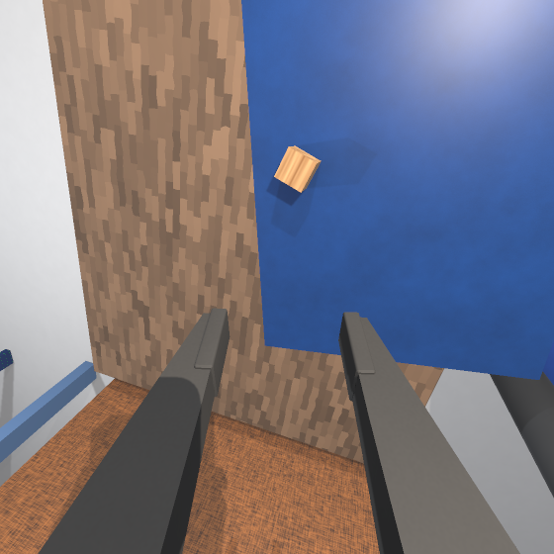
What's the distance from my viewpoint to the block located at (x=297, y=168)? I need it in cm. 32.4 cm
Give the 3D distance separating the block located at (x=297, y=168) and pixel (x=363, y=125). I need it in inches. 3.2 in
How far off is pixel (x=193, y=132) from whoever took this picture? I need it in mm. 370 mm
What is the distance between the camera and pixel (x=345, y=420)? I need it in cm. 48.5 cm
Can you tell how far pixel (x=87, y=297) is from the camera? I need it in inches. 20.6 in
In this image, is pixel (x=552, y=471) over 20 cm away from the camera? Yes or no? yes
